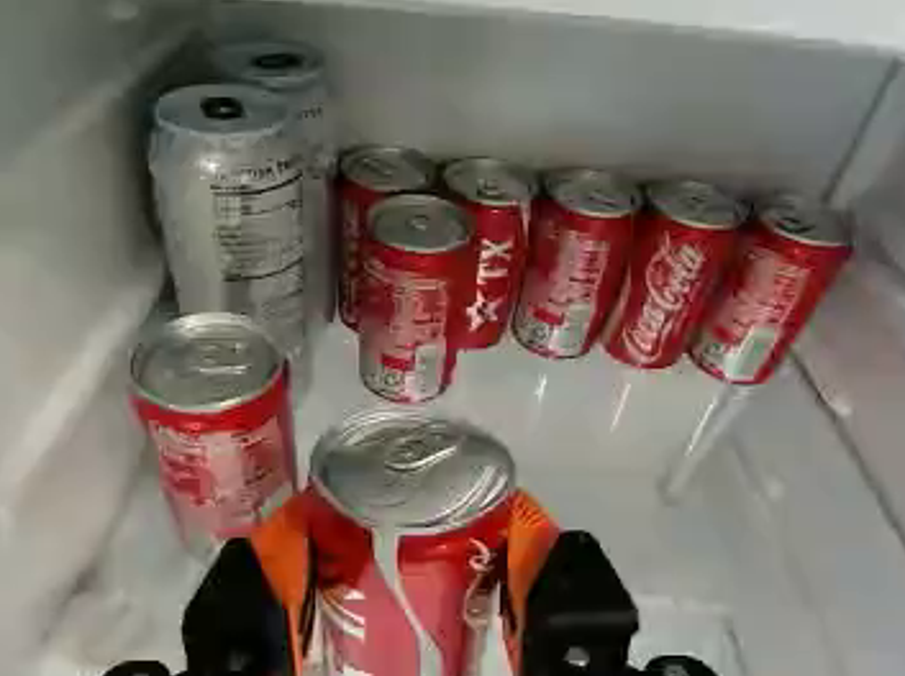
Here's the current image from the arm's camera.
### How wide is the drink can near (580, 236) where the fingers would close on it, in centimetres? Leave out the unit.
5.6

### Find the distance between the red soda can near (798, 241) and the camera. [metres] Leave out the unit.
0.321

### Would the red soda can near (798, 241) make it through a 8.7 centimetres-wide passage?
Yes.

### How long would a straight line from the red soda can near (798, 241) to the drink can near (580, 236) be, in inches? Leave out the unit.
4.4

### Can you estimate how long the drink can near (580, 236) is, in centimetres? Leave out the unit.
10.9

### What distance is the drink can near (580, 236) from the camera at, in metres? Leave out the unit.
0.334

